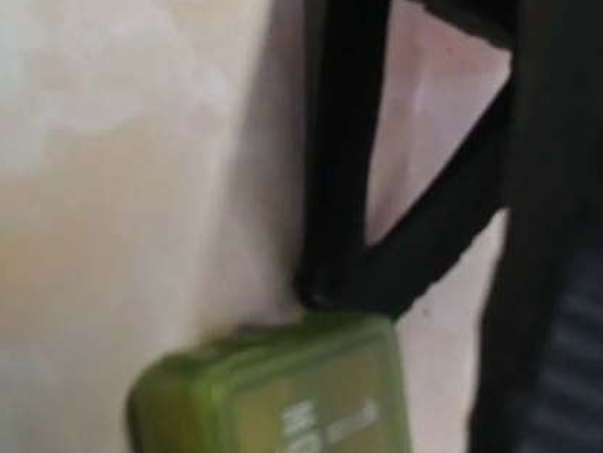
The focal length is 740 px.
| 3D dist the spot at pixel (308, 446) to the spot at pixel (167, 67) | 6 centimetres. |
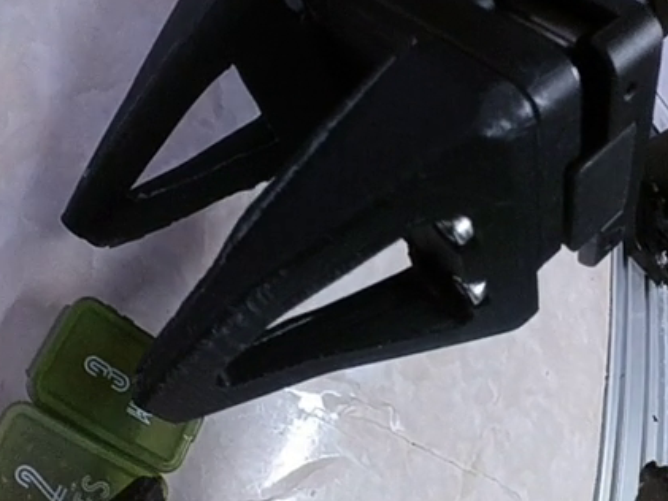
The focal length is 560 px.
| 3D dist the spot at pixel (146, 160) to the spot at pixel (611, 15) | 10 centimetres. |
